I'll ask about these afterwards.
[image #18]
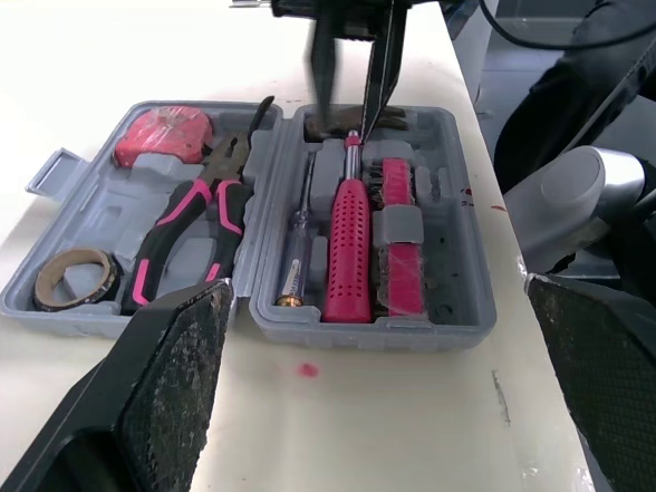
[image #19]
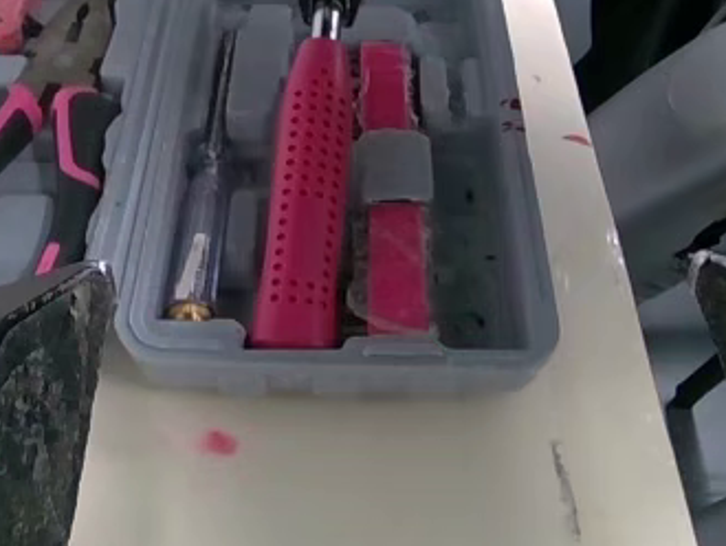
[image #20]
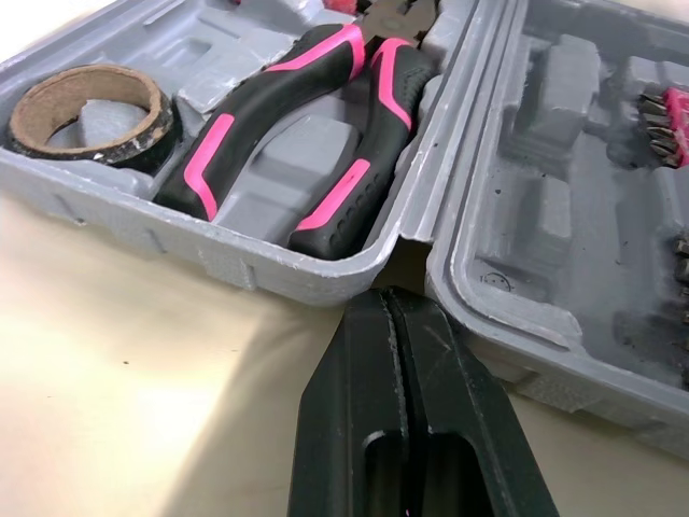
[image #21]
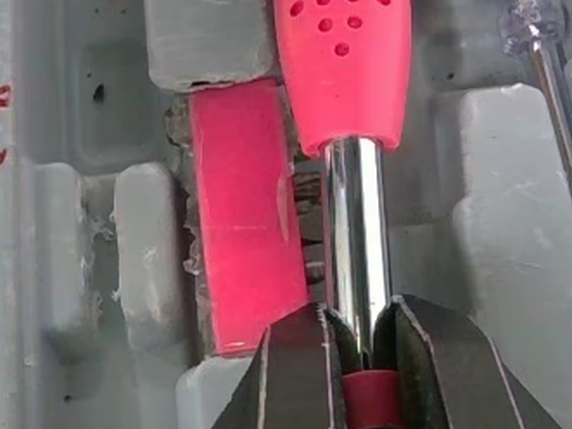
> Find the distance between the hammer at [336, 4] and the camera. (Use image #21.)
Somewhere near 10.8 centimetres.
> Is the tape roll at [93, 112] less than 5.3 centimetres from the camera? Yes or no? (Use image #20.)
no
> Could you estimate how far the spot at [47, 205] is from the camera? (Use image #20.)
Roughly 10.0 centimetres from the viewpoint.
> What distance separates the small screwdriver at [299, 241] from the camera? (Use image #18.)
Its depth is about 24.7 centimetres.
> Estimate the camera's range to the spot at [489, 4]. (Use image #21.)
Somewhere near 13.4 centimetres.
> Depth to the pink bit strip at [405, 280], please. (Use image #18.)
Close to 22.3 centimetres.
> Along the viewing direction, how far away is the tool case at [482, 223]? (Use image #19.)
I'd say 26.6 centimetres.
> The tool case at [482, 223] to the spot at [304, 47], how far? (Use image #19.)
Straight line: 8.2 centimetres.
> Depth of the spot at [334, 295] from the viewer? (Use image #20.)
8.7 centimetres from the camera.
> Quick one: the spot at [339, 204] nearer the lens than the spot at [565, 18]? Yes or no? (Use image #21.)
yes
